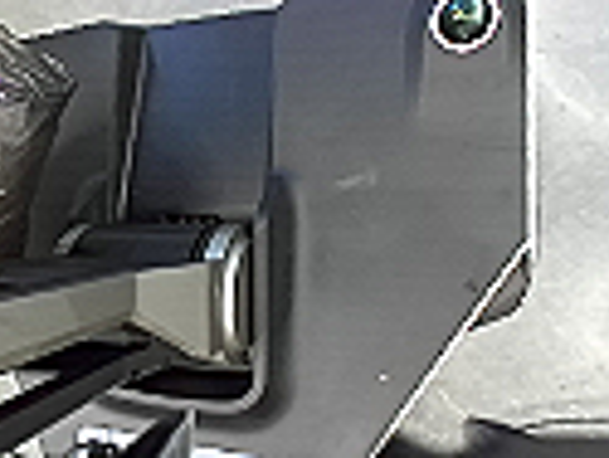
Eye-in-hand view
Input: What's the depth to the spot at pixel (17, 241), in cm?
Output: 33.1 centimeters.
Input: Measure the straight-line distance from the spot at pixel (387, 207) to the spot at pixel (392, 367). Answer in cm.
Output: Roughly 13.6 centimeters.
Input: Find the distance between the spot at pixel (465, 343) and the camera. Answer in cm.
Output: I'd say 64.2 centimeters.
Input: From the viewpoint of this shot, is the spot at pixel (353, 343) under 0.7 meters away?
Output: yes
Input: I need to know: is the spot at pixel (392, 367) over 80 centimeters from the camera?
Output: no
